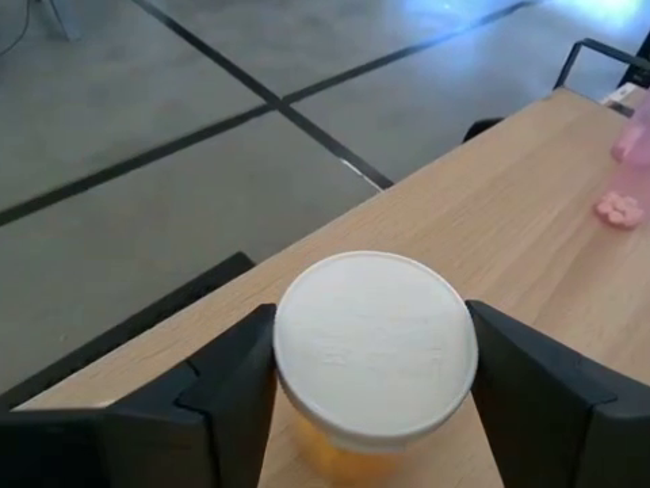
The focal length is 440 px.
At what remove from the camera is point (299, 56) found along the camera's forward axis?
2.381 m

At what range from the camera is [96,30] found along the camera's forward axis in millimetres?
2458

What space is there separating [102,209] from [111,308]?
0.439 m

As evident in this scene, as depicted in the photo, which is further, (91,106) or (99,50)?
(99,50)

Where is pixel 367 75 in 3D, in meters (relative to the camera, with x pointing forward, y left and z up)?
(2.274, -0.221, 0.873)

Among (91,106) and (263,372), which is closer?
(263,372)

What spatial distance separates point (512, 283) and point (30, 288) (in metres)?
1.505

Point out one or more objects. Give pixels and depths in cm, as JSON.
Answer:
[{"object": "orange medicine bottle", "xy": [373, 344], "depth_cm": 9.3}]

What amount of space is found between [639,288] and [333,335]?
0.552 feet

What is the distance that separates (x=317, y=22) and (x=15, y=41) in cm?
166.1

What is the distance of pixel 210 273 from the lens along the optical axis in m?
1.399

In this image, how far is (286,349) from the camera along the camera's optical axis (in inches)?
3.63

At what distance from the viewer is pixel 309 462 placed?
0.138 meters

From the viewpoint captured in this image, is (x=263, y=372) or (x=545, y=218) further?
(x=545, y=218)

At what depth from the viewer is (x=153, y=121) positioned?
1.922 metres

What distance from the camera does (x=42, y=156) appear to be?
173.0 cm

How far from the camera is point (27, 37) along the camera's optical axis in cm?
236.3

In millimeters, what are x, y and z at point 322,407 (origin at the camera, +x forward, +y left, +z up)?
(85, 0, -32)
